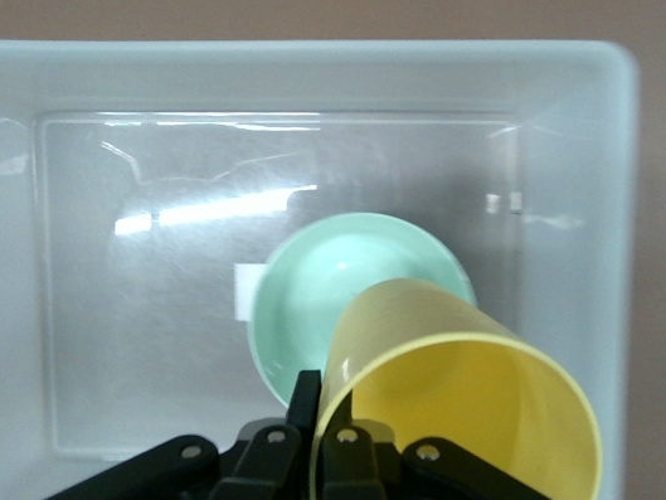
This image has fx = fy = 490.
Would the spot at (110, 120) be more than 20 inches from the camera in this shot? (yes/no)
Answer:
no
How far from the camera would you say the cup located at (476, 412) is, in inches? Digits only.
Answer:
7.4
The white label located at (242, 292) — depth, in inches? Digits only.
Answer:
12.1
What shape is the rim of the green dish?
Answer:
Its rim is round.
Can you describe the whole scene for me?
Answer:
A clear, whitish plastic bin sits on a brownish surface, with shiny light reflections on its bottom. Inside it is a pale green bowl, partly hidden by a yellow cup that black gripper fingers are holding by the rim.
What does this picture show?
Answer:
A black gripper is holding a yellow cup above a translucent plastic bin with a mint-green bowl in it.
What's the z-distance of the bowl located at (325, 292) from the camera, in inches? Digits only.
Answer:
11.8
